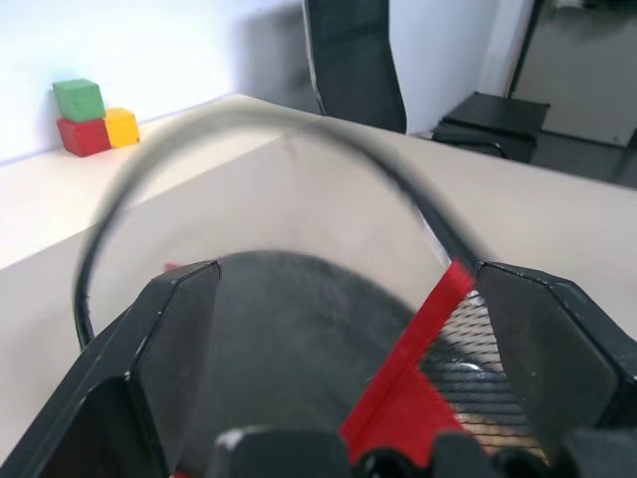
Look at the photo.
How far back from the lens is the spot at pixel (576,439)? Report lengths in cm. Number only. 5.1
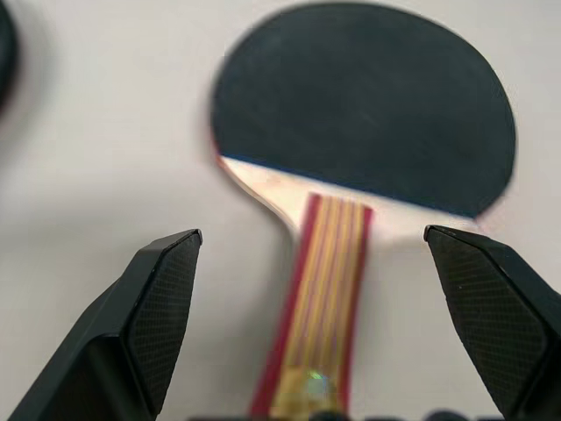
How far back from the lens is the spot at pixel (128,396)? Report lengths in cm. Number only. 6.4
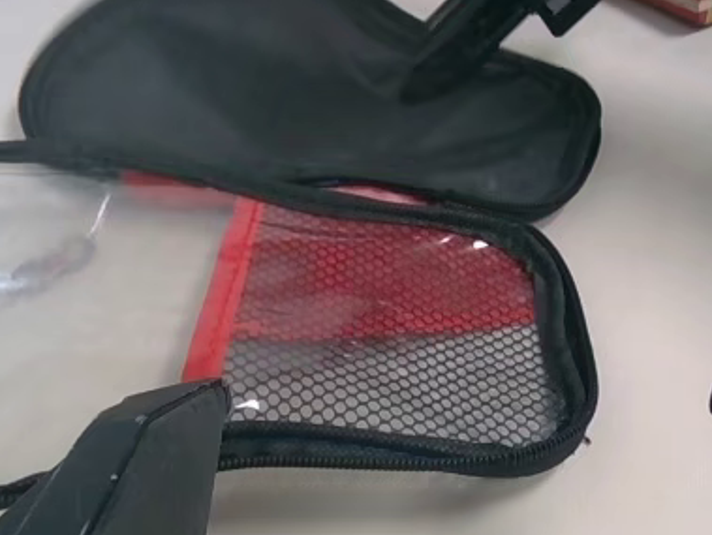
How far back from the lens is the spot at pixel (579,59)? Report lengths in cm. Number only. 39.7
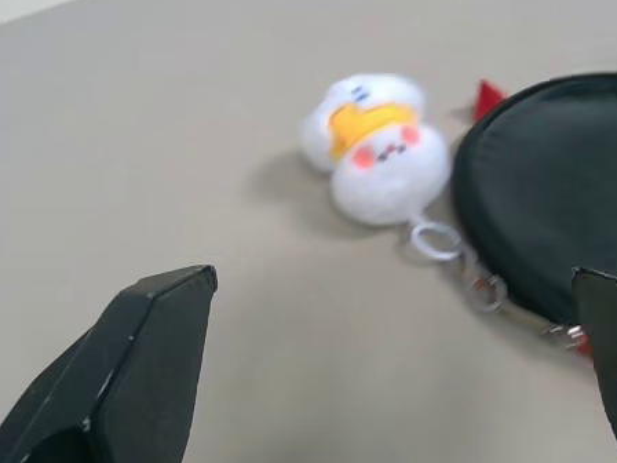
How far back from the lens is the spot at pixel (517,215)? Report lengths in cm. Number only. 20.6
